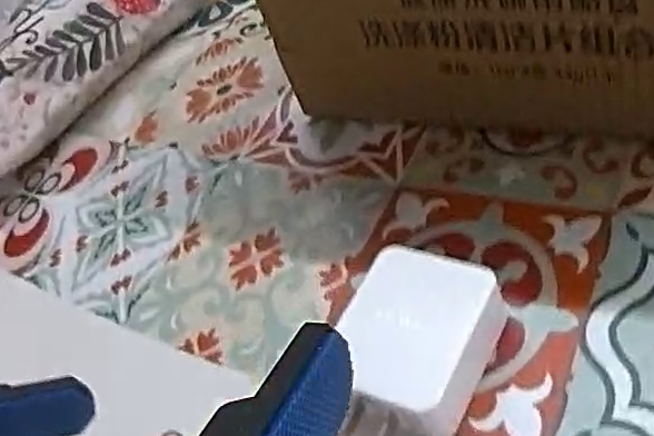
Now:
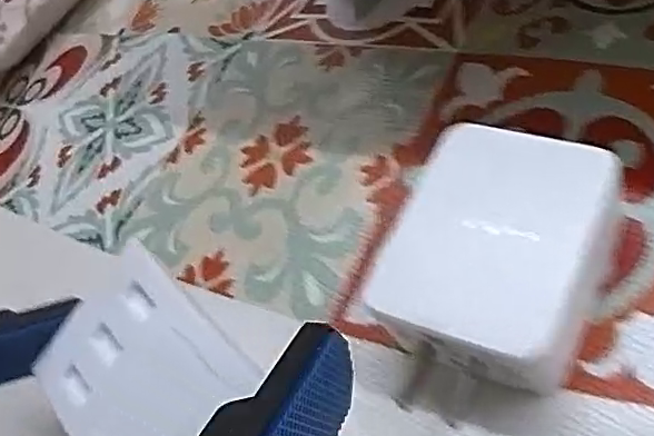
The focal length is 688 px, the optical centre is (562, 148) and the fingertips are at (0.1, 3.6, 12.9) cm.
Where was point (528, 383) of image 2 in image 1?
[429, 432]
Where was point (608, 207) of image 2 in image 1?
[496, 310]
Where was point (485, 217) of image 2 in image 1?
[403, 313]
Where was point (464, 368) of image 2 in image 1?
[384, 419]
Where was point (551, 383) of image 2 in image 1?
[445, 433]
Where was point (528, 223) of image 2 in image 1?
[432, 320]
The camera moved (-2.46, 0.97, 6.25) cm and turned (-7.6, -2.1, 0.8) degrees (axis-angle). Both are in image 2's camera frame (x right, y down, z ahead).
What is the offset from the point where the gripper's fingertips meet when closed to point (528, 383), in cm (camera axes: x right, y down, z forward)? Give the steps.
In image 1: (429, 432)
Lens distortion: too large to triangulate
Depth by eye ≈ 13.7 cm
Right of the camera ≈ -0.7 cm
Down from the camera ≈ 4.9 cm
Offset = (right, down, depth) − fingertips = (-0.7, 4.9, 13.7) − (0.1, 3.6, 12.9) = (-0.8, 1.3, 0.8) cm
Would closing now pinch that exact spot? maybe
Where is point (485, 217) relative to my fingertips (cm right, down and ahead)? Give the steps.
In image 1: (403, 313)
Lens distortion: too large to triangulate
Depth by eye ≈ 14.8 cm
Right of the camera = (x − centre x) × depth / focal length = (485 − 562) × 14.8 / 688 = -1.7 cm
Down from the camera = (y − centre y) × depth / focal length = (217 − 148) × 14.8 / 688 = 1.5 cm
Offset = (right, down, depth) − fingertips = (-1.7, 1.5, 14.8) − (0.1, 3.6, 12.9) = (-1.8, -2.1, 1.9) cm
Would closing now pinch that exact spot? no
